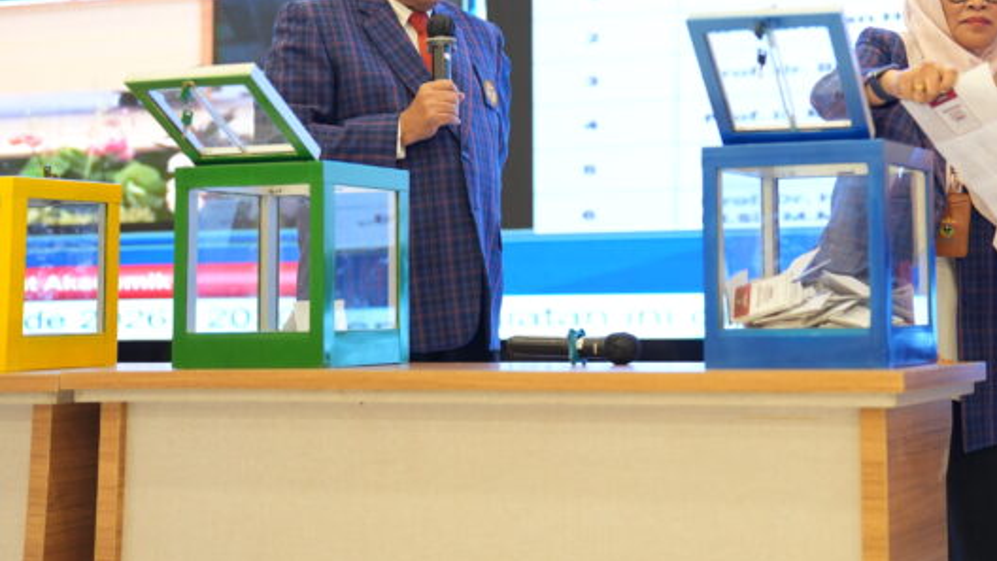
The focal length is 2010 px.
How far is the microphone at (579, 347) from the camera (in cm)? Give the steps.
Edges: (500, 345), (640, 348)
Actual size across the view ≈ 21.9 cm
Size in the image = sqrt((640 - 500)^2 + (348 - 345)^2) = 140 px
Depth = focal length * actual size / size in the image = 2010 * 21.9 / 140 = 314.4 cm
